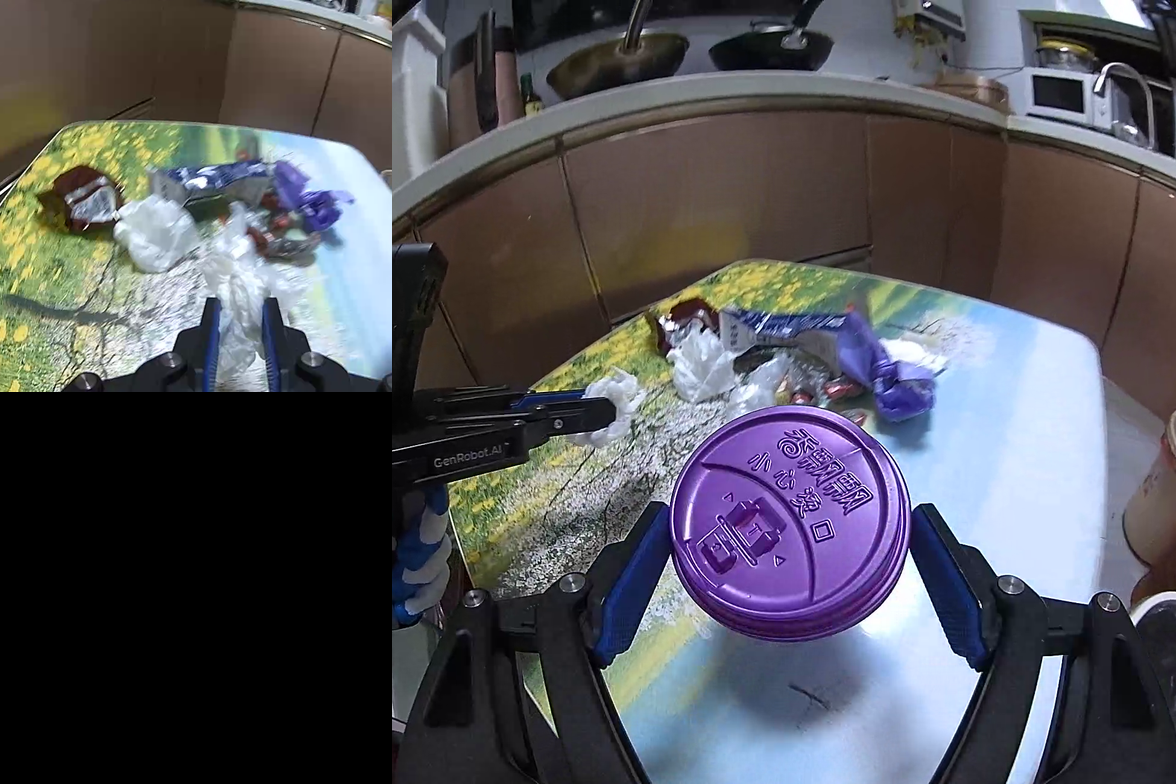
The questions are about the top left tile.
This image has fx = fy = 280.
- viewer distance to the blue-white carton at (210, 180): 29.0 cm.
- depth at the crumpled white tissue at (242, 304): 12.2 cm.
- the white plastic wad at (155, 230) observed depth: 23.7 cm.
